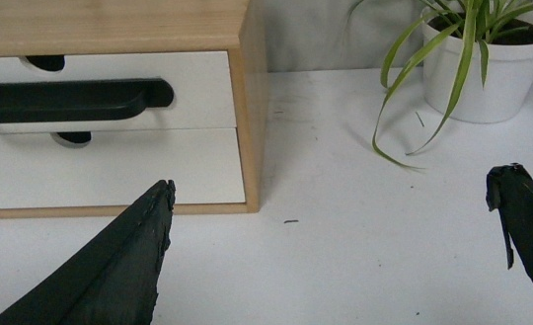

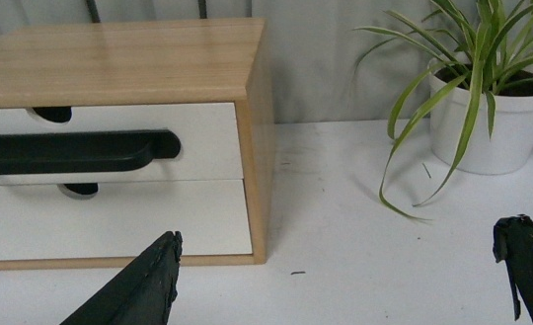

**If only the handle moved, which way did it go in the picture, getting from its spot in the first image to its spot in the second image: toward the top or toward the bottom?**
toward the bottom

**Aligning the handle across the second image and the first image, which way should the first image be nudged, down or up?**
down

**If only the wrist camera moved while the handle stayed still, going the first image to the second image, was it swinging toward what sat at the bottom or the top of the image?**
the top

